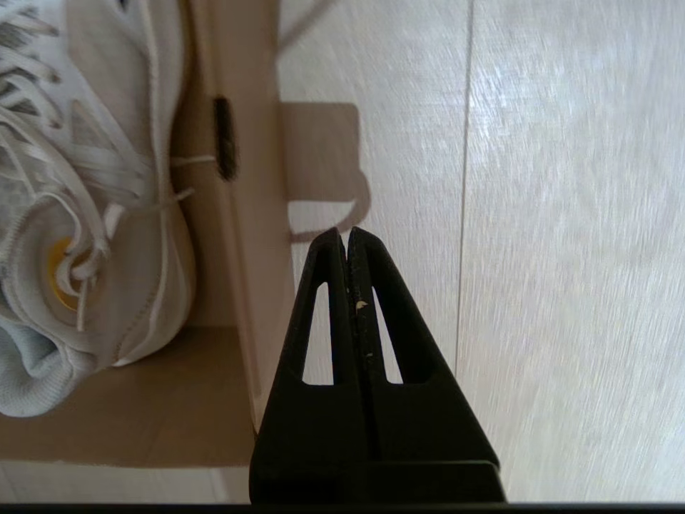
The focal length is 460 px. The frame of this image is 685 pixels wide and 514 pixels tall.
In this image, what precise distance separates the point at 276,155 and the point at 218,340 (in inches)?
4.75

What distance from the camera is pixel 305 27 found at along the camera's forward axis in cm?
24.6

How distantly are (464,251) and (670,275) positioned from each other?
0.405 feet

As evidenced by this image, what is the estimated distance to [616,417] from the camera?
0.341m

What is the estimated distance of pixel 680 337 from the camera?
0.308m

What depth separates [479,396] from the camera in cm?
33.9

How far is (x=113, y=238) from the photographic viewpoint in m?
0.216

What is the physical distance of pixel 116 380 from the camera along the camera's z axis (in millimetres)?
258

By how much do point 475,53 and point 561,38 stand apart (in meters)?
0.041

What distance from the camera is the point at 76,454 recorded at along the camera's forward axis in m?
0.213

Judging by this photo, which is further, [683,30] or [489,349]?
[489,349]

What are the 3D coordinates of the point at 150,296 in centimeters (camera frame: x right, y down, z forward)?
(-10.3, 2.1, 23.8)

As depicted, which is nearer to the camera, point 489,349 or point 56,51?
point 56,51

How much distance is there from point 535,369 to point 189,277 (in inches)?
9.45

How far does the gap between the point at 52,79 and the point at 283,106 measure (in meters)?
0.118

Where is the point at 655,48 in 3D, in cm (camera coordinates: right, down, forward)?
(15.4, -10.3, 23.7)

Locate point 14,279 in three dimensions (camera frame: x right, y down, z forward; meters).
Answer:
(-0.141, 0.010, 0.185)

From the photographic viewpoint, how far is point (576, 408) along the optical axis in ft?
1.112

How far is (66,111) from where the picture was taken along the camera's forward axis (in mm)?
204

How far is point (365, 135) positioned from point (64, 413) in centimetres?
22.8

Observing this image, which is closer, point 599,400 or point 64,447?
point 64,447
